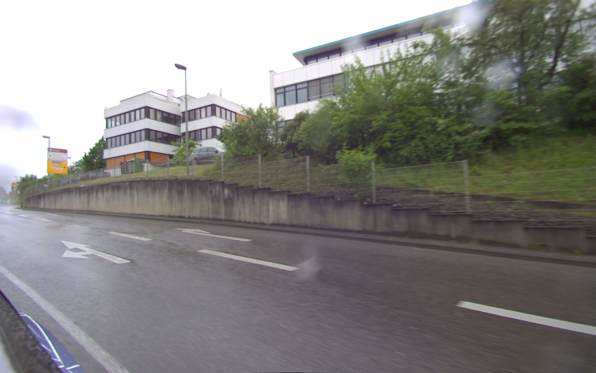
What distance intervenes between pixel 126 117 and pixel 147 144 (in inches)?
280

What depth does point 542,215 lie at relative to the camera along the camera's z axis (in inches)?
266

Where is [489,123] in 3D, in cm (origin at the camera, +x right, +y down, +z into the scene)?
(646, -200, 1022)

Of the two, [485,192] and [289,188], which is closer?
[485,192]

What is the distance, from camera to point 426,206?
26.9 feet

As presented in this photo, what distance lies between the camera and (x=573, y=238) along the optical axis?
6144 millimetres

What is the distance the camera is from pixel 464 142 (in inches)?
406

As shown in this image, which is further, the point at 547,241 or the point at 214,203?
the point at 214,203

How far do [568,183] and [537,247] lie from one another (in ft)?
8.11

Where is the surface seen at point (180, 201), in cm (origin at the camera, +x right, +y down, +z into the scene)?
(-593, 84, 1622)

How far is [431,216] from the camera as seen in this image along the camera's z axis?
794 cm

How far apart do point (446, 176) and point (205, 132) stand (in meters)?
40.8

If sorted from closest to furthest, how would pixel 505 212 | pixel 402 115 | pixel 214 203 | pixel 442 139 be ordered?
1. pixel 505 212
2. pixel 442 139
3. pixel 402 115
4. pixel 214 203

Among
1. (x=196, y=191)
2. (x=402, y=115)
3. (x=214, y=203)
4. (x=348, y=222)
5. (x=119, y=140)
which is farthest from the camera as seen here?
(x=119, y=140)

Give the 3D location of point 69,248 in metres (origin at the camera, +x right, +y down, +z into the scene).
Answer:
(-5.91, 1.62, 8.20)

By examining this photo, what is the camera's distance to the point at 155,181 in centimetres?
1801

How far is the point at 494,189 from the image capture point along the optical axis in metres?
8.45

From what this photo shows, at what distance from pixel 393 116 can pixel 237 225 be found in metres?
7.20

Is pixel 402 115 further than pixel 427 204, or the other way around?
pixel 402 115

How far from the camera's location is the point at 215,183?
1421 centimetres

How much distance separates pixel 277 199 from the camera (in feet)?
38.2

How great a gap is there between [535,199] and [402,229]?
300 centimetres

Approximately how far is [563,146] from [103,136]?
2444 inches
